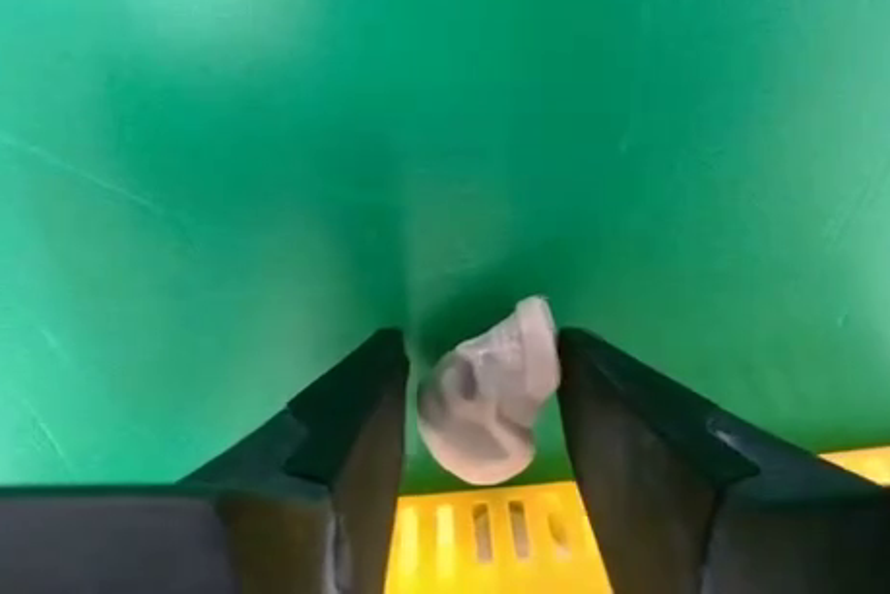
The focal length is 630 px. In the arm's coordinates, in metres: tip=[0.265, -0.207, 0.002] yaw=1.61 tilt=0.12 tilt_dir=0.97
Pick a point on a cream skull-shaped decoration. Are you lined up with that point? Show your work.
Cream skull-shaped decoration: pixel (487, 395)
Going straight down, the gripper lands at: (480, 358)
Gap right in the image ≈ -0.002 m
Gap up in the image ≈ 0.003 m
Image right, in the arm's axes = (cos(yaw), sin(yaw)) = (cos(1.61), sin(1.61)) = (-0.039, 0.999)
Image up, in the arm's axes = (-sin(yaw), cos(yaw)) = (-0.999, -0.039)
Move = gap right × image right + gap up × image up = -0.002 × (-0.039, 0.999) + 0.003 × (-0.999, -0.039) = (-0.003, -0.002) m
Target = tip + move = (0.265, -0.207) + (-0.003, -0.002) = (0.262, -0.209) m
Distance to move = √((-0.003)² + (-0.002)²) = 0.004 m
Lined up (within 0.02 m)? 0.004 < 0.02, so yes
